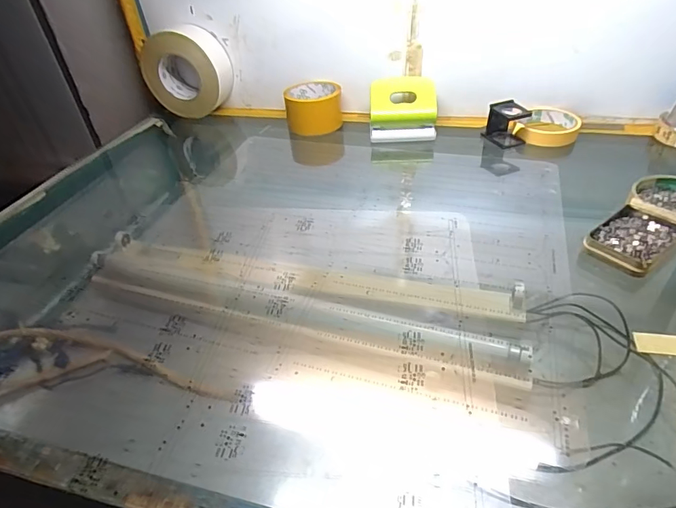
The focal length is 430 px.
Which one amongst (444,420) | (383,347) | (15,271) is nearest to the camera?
(444,420)

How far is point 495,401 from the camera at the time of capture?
30.8cm

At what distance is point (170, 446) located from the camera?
11.96 inches

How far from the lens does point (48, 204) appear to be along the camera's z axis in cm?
63.5

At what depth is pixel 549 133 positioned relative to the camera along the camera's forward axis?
0.619 meters

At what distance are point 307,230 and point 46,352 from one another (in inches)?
16.33

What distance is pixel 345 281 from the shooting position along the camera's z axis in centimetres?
42.0

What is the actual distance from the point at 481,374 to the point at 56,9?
1.004 meters

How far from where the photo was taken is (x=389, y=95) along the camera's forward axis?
64.0cm

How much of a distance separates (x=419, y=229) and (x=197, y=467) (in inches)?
12.25

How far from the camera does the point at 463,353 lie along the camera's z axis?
342 millimetres

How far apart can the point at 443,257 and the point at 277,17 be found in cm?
50.6

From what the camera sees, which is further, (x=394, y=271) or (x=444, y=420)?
(x=394, y=271)

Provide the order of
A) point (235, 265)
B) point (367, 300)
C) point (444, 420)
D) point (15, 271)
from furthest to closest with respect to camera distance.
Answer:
1. point (15, 271)
2. point (235, 265)
3. point (367, 300)
4. point (444, 420)

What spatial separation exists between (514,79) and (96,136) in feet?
2.924

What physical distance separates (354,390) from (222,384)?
104 millimetres

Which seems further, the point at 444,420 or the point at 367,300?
the point at 367,300

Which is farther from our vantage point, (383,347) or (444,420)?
(383,347)

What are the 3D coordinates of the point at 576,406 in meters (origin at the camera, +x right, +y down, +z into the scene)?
(0.269, 0.172, 0.483)

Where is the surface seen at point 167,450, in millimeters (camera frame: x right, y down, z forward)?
(-119, 138, 301)

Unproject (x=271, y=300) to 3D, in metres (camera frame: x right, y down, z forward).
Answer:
(-0.063, 0.044, 0.405)

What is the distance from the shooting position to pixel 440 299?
39.2 cm

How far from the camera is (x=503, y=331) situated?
14.16 inches
